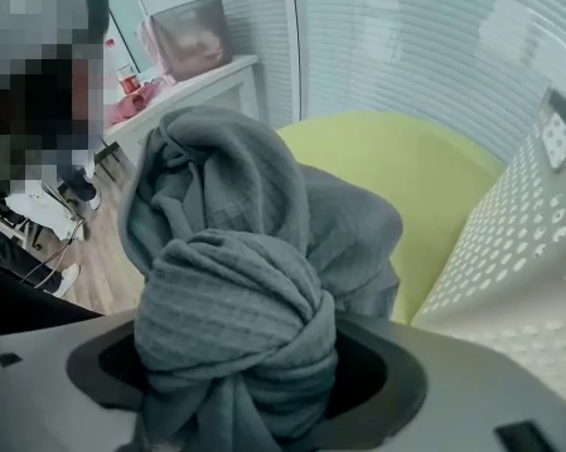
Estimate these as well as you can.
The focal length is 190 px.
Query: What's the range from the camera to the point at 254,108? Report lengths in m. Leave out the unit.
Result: 0.725
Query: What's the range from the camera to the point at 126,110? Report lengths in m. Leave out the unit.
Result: 0.354
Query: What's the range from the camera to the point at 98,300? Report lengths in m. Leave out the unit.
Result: 0.883
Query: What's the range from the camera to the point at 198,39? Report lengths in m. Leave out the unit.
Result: 0.416
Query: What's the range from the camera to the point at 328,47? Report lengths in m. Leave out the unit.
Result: 0.434
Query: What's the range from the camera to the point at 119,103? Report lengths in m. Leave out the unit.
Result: 0.353
